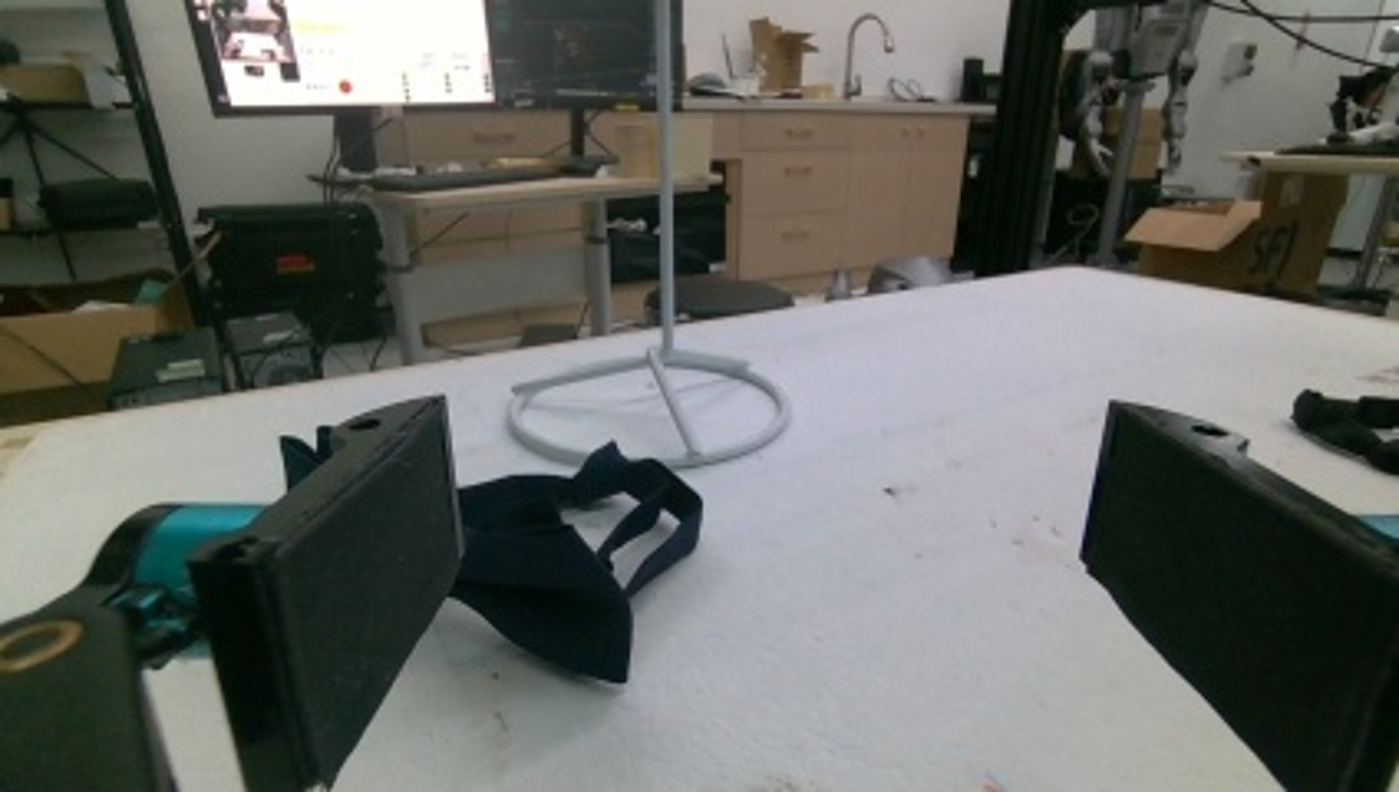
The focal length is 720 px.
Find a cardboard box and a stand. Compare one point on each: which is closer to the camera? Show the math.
Cardboard box: at (1245, 245), depth: about 194.9 cm
Stand: at (598, 371), depth: about 40.2 cm
Compare the depths: 40.2 < 194.9
Answer: stand
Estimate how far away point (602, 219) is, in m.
2.03
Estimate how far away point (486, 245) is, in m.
2.45
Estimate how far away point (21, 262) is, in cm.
228.8
